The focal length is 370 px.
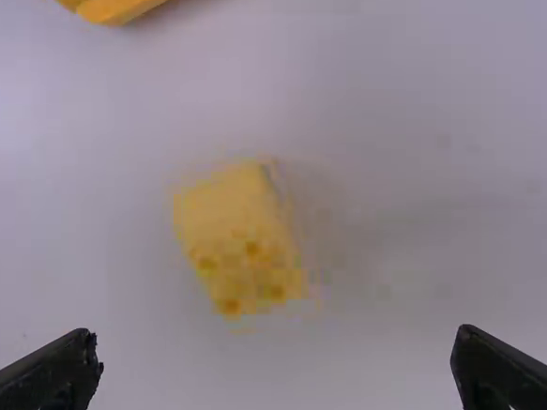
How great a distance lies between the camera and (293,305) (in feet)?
0.473

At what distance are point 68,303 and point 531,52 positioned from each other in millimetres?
192

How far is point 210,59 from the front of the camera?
0.118 m

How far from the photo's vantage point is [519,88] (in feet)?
0.362

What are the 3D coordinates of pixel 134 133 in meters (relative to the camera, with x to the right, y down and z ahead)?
(-0.049, -0.025, 0.129)

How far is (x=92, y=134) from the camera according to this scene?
0.130 m

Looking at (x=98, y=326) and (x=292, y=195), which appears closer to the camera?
(x=292, y=195)

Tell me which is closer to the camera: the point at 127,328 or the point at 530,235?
the point at 530,235

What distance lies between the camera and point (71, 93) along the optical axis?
0.415 feet

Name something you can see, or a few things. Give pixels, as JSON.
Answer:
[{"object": "yellow block", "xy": [238, 235]}]

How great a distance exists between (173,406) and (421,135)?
0.525ft

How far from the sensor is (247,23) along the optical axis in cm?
11.3

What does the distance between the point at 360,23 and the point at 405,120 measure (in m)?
0.032

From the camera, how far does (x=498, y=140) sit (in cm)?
11.6

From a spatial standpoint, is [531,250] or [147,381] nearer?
[531,250]

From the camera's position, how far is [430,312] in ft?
0.455

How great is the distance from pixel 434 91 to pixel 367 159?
0.028 metres

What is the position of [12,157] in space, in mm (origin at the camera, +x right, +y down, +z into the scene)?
(-98, -18, 137)
